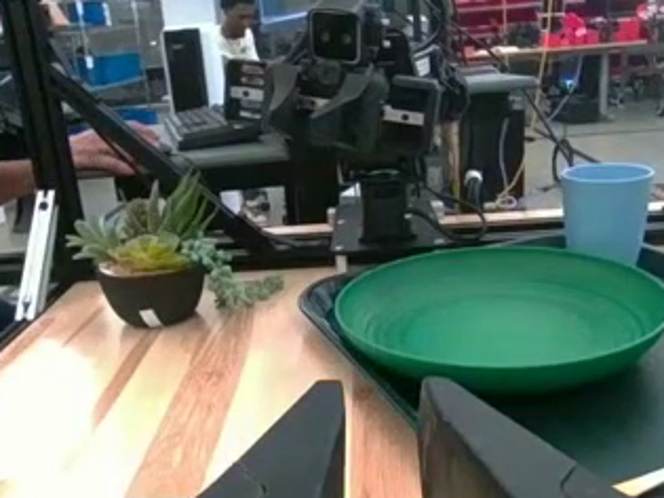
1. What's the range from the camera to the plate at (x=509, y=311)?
59.7 cm
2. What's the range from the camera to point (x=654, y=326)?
49.1 cm
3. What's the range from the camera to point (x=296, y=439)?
8.4 cm
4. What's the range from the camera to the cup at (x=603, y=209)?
61.0 cm
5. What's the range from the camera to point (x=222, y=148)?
111.2 cm
